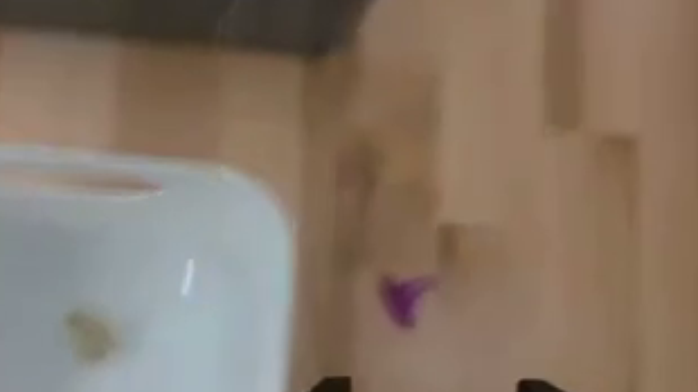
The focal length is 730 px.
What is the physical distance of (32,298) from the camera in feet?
0.87

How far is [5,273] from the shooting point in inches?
10.44

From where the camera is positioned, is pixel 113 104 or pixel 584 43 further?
pixel 584 43

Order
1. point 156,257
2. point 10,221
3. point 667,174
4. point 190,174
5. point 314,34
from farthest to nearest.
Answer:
point 667,174, point 314,34, point 156,257, point 10,221, point 190,174

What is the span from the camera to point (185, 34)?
0.29 m

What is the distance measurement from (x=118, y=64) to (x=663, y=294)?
24.4 centimetres

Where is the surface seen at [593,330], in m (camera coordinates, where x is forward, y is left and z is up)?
(0.297, -0.102, -0.056)

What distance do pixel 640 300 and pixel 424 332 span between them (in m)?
0.10

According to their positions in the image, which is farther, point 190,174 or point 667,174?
point 667,174

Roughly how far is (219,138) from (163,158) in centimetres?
2.3

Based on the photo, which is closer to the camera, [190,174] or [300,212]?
[190,174]

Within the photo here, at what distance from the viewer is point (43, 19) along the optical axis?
0.951 ft

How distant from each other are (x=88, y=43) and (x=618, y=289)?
0.779 feet

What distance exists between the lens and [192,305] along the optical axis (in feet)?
0.90

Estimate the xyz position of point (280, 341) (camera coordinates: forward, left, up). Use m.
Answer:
(0.204, 0.019, -0.041)

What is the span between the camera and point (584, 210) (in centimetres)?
30.9

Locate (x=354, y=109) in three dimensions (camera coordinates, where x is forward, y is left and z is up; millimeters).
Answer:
(306, -3, 35)

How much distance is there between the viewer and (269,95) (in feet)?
0.99

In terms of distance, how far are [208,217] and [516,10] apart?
177 mm

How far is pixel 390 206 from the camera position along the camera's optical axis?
299mm

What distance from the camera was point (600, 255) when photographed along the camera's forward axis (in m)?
0.30

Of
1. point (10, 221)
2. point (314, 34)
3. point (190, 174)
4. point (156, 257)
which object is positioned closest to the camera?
point (190, 174)

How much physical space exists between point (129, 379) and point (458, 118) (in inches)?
6.61
